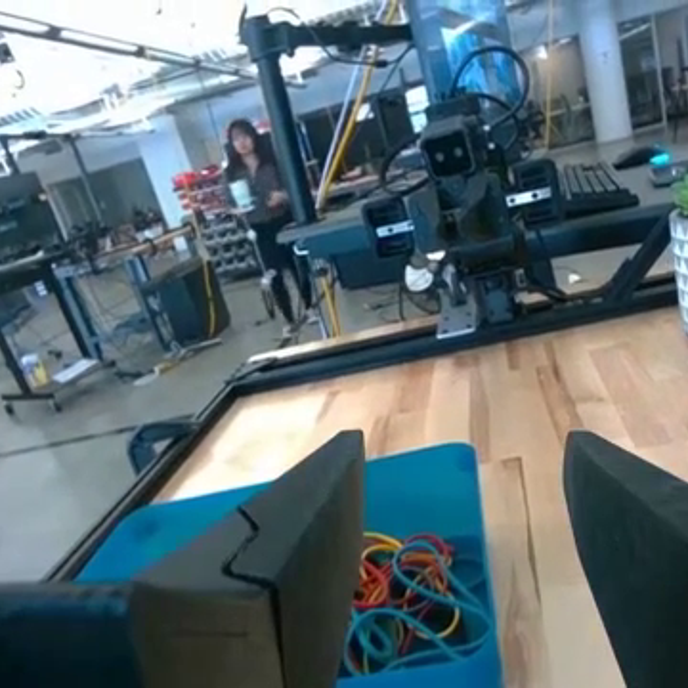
Q1. how much do i slide the jaws over and up or down so they're lined up on the teal-blue bin at (425,495)
[1] left 0.1 centimeters, down 18.3 centimeters [2] left 0.1 centimeters, up 18.3 centimeters
A1. [1]

